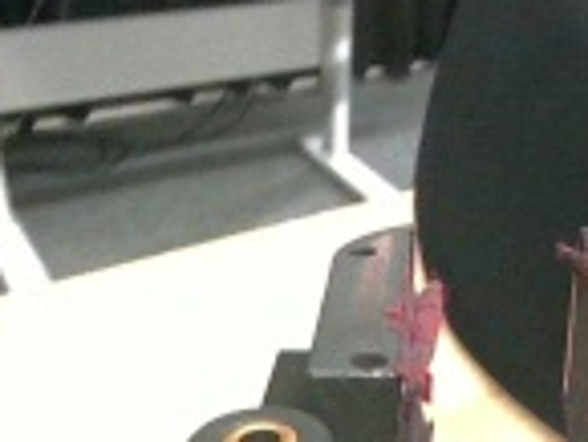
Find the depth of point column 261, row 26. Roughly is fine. 1.8 m
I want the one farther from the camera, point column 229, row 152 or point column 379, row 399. point column 229, row 152
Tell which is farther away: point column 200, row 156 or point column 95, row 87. point column 200, row 156
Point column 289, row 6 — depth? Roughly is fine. 1.9 m
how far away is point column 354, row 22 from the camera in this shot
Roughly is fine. 2.5 m
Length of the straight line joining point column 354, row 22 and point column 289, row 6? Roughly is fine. 0.6 m
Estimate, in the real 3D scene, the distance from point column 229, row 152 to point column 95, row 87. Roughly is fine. 0.5 m
